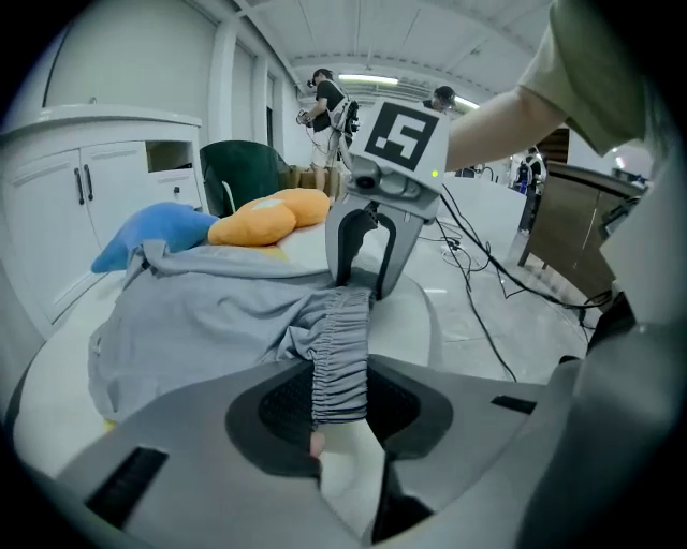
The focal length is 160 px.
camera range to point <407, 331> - 18.2 centimetres
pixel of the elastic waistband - <341, 355>
